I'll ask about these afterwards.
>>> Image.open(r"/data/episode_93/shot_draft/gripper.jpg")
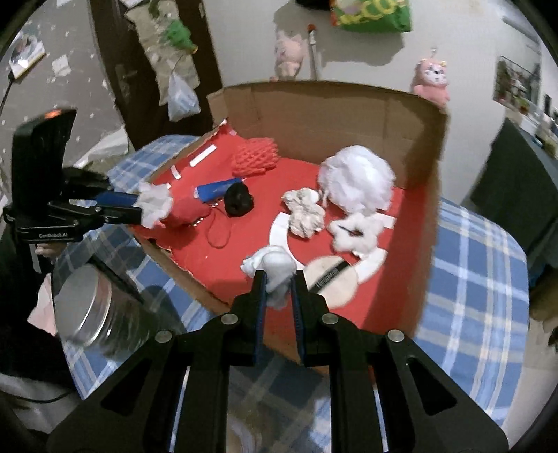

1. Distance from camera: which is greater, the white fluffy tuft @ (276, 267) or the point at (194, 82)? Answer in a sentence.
Given the white fluffy tuft @ (276, 267) and the point at (194, 82), the farther one from the lens is the point at (194, 82).
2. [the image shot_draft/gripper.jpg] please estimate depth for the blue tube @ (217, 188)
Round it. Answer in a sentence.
The blue tube @ (217, 188) is at a depth of 30 cm.
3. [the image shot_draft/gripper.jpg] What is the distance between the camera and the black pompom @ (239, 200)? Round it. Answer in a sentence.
Judging by eye, the black pompom @ (239, 200) is 27 cm from the camera.
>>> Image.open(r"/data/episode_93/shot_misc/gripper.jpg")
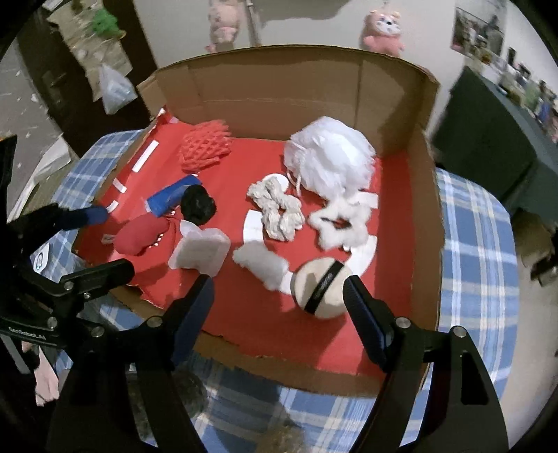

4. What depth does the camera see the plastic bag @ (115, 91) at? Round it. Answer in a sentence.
From where the picture was taken, the plastic bag @ (115, 91) is about 75 cm away.
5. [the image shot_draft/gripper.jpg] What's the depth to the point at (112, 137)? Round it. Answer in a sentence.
Along the camera's viewing axis, the point at (112, 137) is 85 cm out.
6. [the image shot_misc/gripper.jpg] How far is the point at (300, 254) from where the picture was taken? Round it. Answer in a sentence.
The point at (300, 254) has a depth from the camera of 20 cm.
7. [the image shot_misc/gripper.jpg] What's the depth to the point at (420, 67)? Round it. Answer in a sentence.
The range from the camera to the point at (420, 67) is 13 cm.
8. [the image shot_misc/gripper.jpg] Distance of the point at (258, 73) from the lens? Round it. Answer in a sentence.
The camera depth at the point at (258, 73) is 21 cm.
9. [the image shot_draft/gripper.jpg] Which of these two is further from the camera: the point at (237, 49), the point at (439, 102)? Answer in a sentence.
Checking the point at (237, 49) against the point at (439, 102), the farther from the camera turns out to be the point at (237, 49).
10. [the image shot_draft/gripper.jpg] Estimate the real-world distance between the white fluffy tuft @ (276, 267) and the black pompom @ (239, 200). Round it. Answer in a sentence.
From the white fluffy tuft @ (276, 267) to the black pompom @ (239, 200) it is 16 cm.
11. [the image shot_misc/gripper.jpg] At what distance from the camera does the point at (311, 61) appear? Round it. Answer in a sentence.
Measured from the camera, the point at (311, 61) is 18 cm away.
